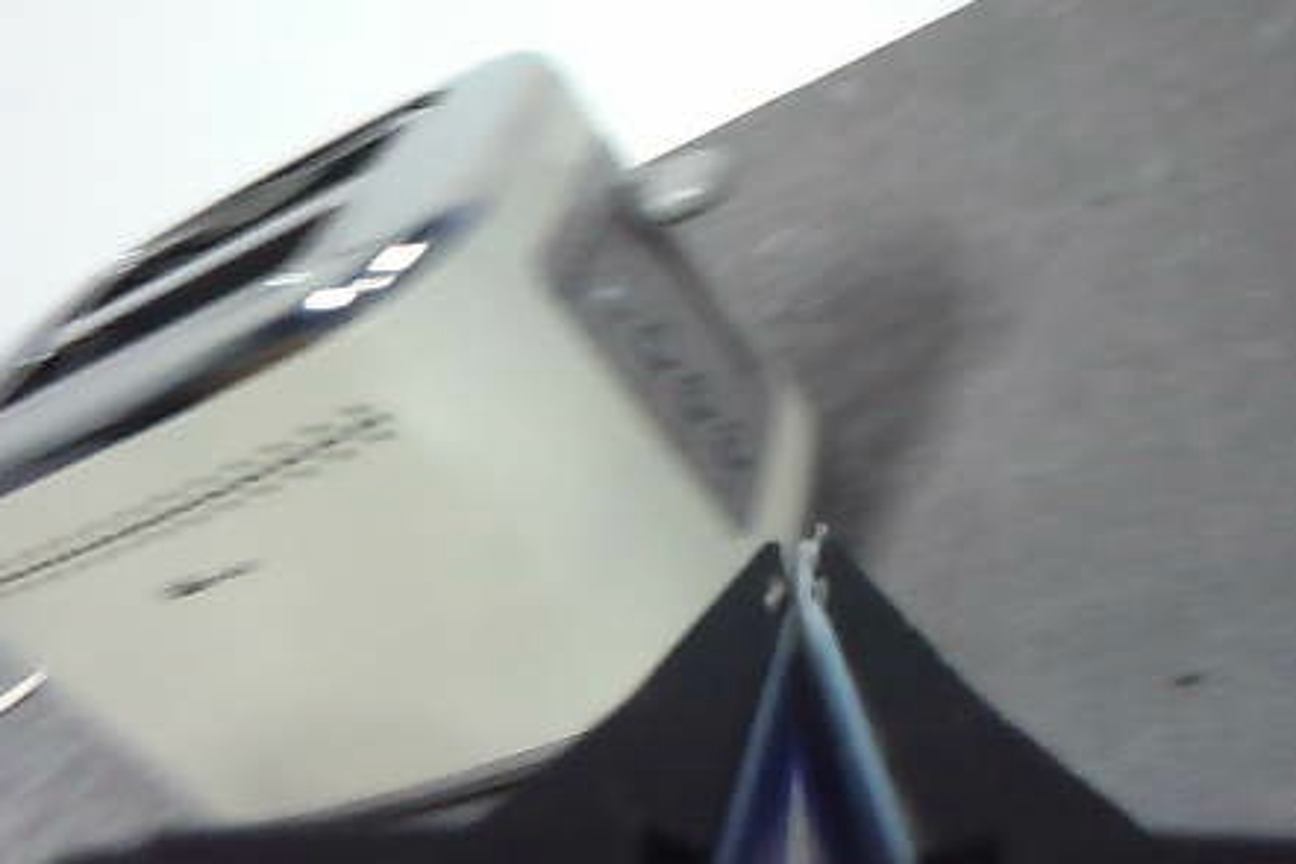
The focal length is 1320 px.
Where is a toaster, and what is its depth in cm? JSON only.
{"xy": [368, 483], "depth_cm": 35.4}
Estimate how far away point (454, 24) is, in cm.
84.3
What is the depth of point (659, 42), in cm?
83.7
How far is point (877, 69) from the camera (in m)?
0.80
